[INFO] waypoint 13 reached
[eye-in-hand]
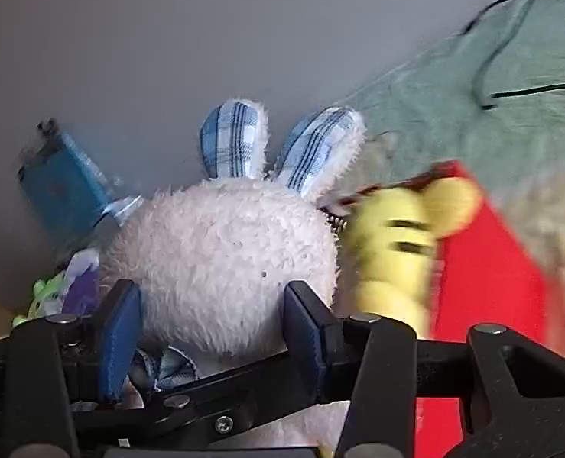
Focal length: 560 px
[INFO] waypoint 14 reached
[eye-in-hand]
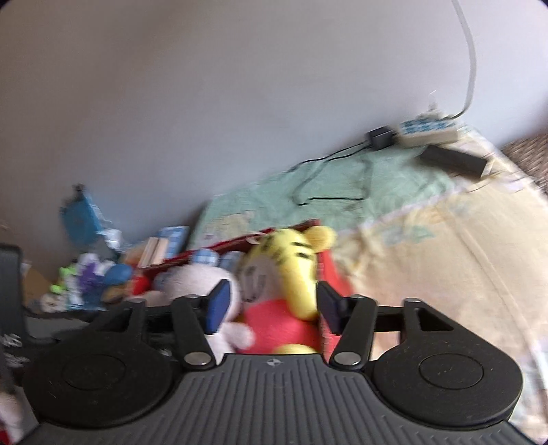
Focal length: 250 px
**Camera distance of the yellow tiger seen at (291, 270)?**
223mm

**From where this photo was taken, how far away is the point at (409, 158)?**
519mm

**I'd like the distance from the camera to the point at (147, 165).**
707mm

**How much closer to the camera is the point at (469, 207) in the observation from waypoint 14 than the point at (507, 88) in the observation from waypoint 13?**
167mm

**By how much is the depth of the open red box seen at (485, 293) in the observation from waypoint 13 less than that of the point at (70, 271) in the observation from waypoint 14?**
482mm

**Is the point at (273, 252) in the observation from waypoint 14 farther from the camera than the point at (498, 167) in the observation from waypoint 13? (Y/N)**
N

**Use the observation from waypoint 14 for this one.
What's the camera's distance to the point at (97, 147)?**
665mm

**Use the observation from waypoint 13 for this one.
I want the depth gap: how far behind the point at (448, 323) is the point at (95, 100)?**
684mm

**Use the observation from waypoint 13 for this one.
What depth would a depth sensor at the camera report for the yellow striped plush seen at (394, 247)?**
261mm

